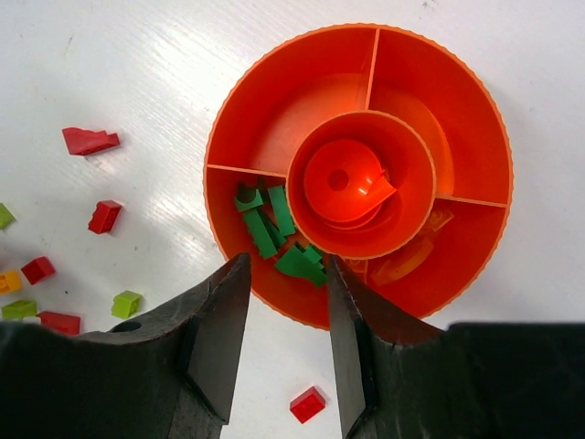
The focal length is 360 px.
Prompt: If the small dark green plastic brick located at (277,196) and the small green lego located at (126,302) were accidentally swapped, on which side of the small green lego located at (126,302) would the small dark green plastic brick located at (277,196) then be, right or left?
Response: left

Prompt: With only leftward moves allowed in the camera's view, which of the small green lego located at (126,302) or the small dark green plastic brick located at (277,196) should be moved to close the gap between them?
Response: the small dark green plastic brick

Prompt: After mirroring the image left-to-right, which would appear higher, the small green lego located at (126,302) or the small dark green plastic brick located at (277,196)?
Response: the small dark green plastic brick

